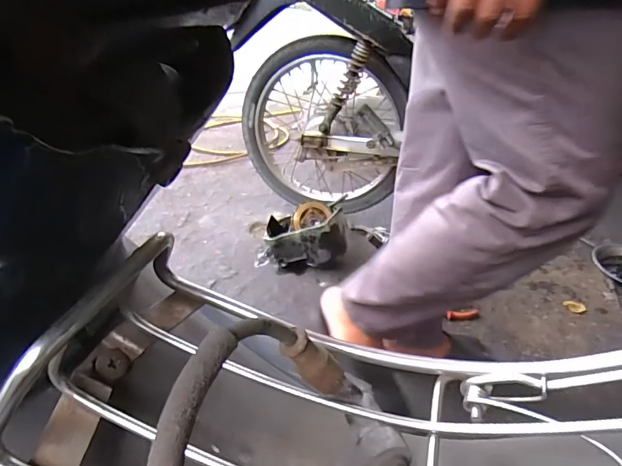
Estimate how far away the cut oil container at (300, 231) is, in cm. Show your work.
Edges: (263, 236), (347, 236)
True size ≈ 23.6 cm
Size in the image = 347 - 263 = 84 px
Focal length ≈ 440 px
Depth = focal length * true size / size in the image = 440 * 23.6 / 84 = 123.6 cm
